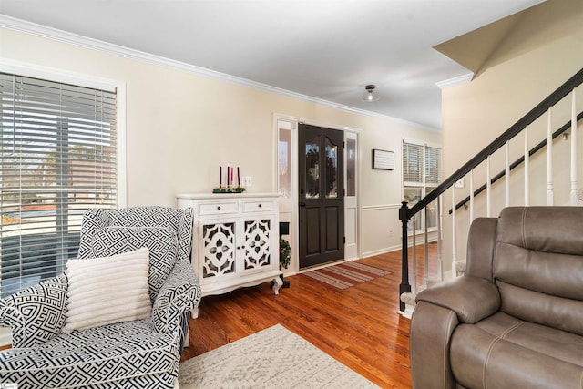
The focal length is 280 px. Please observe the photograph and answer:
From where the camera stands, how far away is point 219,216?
2635 millimetres

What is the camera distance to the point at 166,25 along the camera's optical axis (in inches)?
83.4

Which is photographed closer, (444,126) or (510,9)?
(510,9)

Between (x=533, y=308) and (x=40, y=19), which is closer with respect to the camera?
(x=533, y=308)

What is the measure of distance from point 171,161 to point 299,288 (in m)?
1.94

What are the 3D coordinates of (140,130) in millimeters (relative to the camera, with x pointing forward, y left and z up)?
(2543, 1387, 587)

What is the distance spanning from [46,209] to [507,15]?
3.79 metres

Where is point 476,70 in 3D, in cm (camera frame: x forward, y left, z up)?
(298, -200, 134)

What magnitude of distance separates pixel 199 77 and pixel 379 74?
1924 mm

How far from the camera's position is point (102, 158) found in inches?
94.6

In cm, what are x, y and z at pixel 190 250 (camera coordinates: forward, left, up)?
(201, 73, -40)

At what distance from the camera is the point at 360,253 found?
4.44 metres

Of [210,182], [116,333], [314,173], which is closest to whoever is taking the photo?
[116,333]

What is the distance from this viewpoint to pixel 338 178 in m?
4.22

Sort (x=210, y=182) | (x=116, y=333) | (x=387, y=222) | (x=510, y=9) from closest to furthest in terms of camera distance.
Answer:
1. (x=116, y=333)
2. (x=510, y=9)
3. (x=210, y=182)
4. (x=387, y=222)

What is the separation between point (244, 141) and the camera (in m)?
3.20

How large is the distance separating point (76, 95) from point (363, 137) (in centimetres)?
368

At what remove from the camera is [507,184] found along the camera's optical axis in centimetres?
191

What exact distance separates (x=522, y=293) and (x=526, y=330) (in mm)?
232

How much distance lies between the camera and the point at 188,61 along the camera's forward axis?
271 centimetres

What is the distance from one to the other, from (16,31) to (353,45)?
8.53ft

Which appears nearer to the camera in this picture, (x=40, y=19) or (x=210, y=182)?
(x=40, y=19)

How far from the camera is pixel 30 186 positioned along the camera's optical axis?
6.89 feet
